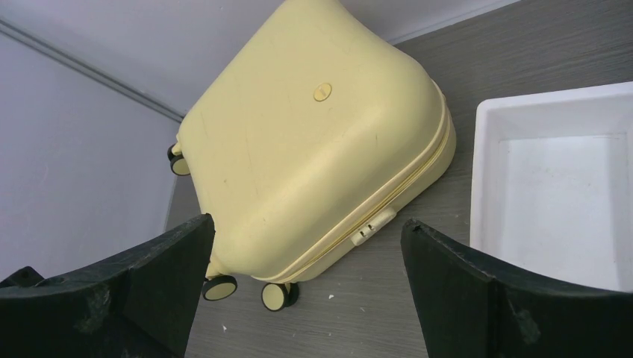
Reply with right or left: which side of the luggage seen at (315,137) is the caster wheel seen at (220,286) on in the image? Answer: left
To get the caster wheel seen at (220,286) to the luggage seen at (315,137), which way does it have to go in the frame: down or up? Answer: up
